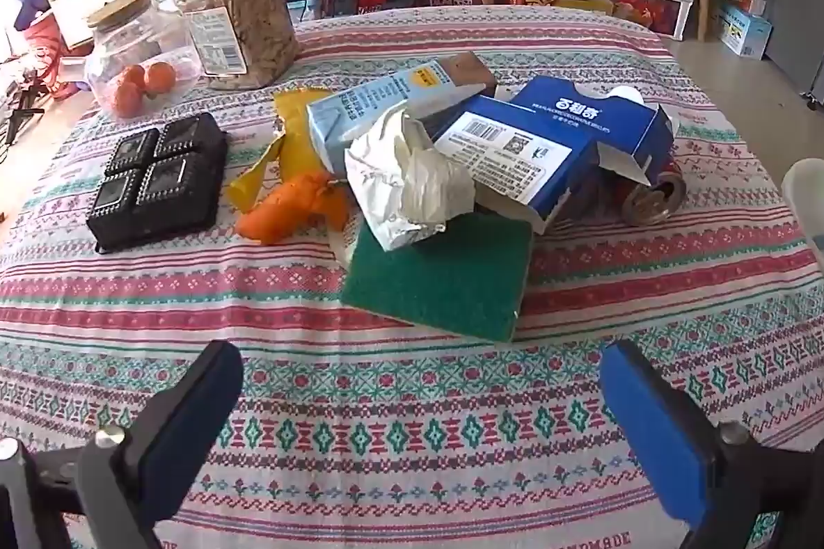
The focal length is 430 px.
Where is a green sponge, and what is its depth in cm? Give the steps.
Location: (459, 280)
Opposite edges: (356, 249), (525, 285)
Apparent size = sqrt((525 - 356)^2 + (285 - 249)^2) = 173 px
True size: about 8.5 cm
Distance = focal length * true size / apparent size = 430 * 8.5 / 173 = 21.1 cm
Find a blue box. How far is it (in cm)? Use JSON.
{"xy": [525, 158], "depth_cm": 21.4}
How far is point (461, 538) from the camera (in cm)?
14.9
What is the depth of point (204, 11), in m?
0.325
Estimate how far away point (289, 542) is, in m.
0.145
